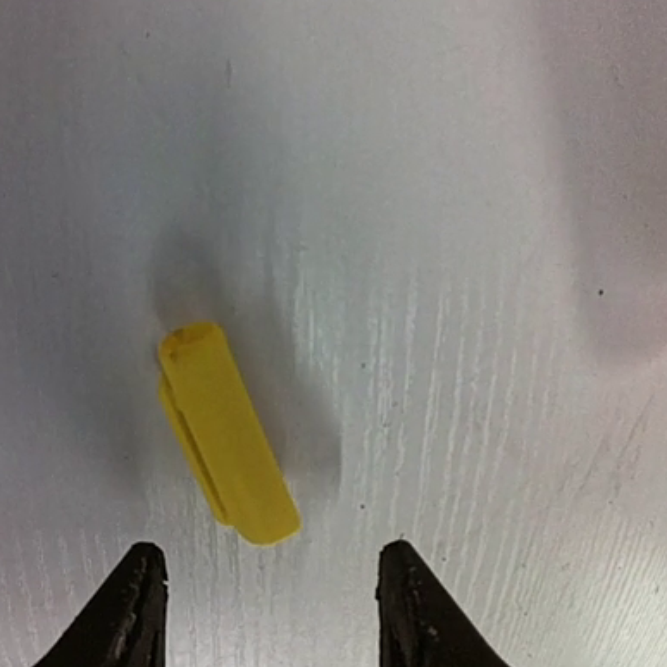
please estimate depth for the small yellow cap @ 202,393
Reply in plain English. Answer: The camera is separated from the small yellow cap @ 202,393 by 9.6 cm.
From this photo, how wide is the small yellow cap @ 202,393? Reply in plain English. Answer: The width across the small yellow cap @ 202,393 works out to 1.5 cm.
